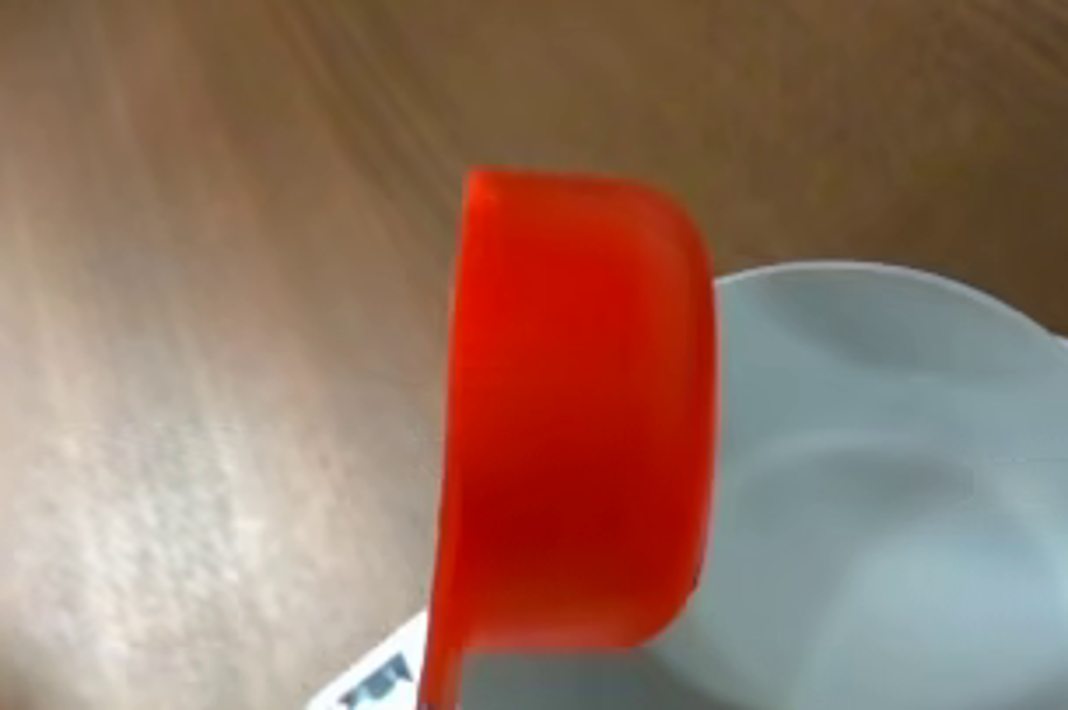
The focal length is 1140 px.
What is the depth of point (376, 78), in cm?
46.8
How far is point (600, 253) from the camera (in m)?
0.112
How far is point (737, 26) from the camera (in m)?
0.369
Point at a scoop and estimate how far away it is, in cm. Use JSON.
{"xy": [583, 341], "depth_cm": 10.7}
